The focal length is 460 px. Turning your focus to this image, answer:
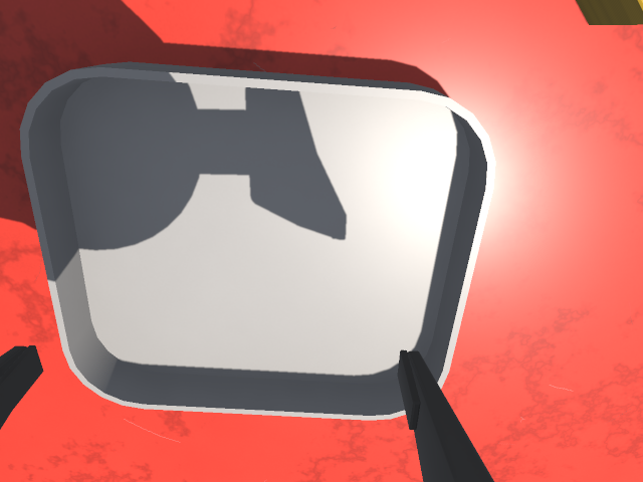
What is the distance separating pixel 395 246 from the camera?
0.16 m

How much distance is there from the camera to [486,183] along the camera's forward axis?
0.13 m

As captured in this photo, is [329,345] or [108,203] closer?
[108,203]

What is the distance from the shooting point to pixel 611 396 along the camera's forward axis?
0.19 m

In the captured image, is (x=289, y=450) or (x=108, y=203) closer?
(x=108, y=203)

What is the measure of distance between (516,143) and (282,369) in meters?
0.12

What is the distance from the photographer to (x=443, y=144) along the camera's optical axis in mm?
142

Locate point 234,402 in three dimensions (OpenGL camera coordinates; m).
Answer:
(-0.032, -0.060, -0.170)

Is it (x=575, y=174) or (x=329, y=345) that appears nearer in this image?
(x=575, y=174)

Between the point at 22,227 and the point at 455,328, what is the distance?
0.15 meters

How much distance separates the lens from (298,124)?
5.49 inches

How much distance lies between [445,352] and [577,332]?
60 millimetres

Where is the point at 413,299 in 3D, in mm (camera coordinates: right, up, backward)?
(34, -22, -167)

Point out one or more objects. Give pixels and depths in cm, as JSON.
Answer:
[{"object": "tray", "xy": [254, 234], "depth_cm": 15.5}]

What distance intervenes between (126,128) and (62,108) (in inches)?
0.73

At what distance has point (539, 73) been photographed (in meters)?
0.14

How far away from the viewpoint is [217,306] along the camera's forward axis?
6.61 inches

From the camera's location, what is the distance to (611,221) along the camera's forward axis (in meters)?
0.16
